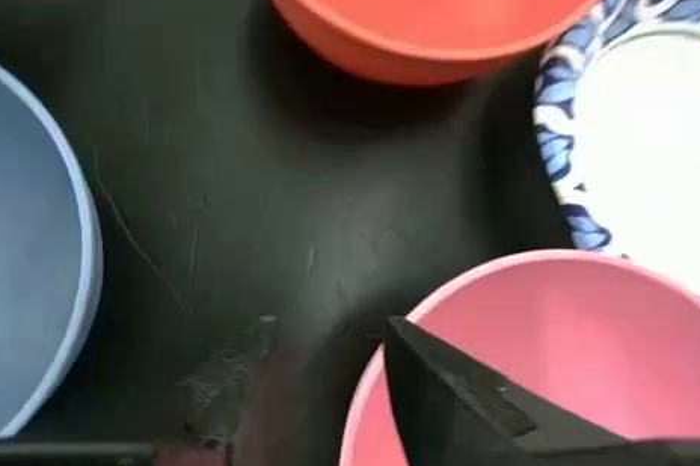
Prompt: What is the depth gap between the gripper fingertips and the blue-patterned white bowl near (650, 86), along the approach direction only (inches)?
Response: 6.1 inches

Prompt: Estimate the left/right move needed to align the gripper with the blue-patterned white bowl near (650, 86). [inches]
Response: Right 6.6 inches

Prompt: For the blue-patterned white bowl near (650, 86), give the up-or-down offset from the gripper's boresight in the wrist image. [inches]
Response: Up 2.0 inches

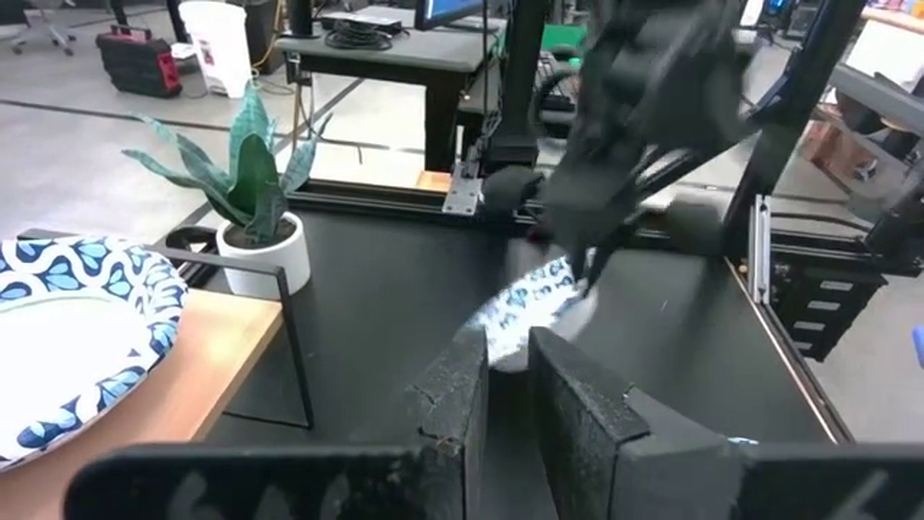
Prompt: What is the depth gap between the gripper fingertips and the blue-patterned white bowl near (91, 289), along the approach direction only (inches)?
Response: 7.5 inches

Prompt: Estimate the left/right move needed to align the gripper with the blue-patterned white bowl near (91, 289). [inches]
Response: Left 10.4 inches

